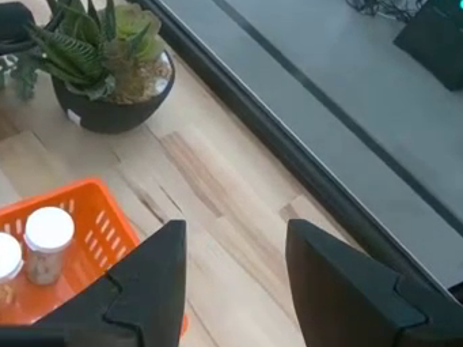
Edge to edge, how wide is the pill bottle at (50, 221)?
Answer: 2.3 cm.
Tell me the distance from the viewpoint to the pill bottle at (50, 221).
Answer: 25.1 cm.
how far away is the dark pot from the camera in this shot
Answer: 34.9 cm.
Not the pixel distance, the real one: how far is the potted plant at (102, 55) from the dark pot at (105, 117)?
Answer: 5.9 cm.
Where along the depth axis is the potted plant, counting from the camera?
Answer: 30.5 cm.
